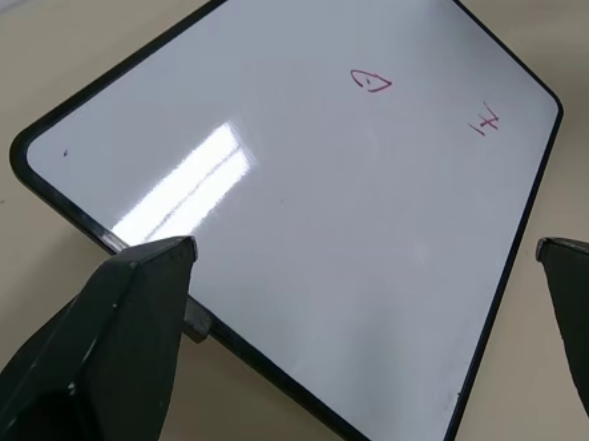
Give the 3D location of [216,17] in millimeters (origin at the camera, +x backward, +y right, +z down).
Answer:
(-245, -37, -96)

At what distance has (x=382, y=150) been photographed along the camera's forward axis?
0.259 m

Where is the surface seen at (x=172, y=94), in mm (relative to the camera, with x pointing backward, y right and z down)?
(-218, -51, -52)

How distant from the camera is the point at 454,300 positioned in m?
0.241

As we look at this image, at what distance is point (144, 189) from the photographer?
19.7 centimetres

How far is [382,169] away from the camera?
0.833 ft

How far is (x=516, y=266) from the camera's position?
275 millimetres

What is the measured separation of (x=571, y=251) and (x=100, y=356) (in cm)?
7.8

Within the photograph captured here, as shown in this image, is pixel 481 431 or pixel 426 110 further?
pixel 426 110

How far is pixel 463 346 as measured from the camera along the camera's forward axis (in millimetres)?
233

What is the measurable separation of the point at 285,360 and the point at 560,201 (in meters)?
0.205

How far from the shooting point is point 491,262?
0.859ft

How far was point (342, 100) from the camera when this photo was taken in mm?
260

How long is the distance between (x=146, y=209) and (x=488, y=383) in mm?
168

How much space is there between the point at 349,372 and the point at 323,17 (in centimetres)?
18.5

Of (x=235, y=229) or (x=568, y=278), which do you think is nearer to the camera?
(x=568, y=278)

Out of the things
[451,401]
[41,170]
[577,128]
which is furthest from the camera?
[577,128]

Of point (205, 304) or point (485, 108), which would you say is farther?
point (485, 108)

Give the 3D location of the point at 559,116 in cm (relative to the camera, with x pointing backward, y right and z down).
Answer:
(-34.5, 18.2, -7.2)

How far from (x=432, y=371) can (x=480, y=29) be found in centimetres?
24.0

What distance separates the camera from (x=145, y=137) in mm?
205

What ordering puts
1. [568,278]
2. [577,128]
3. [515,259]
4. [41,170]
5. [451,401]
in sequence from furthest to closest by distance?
[577,128] → [515,259] → [451,401] → [41,170] → [568,278]

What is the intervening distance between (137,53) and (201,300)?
0.352 ft
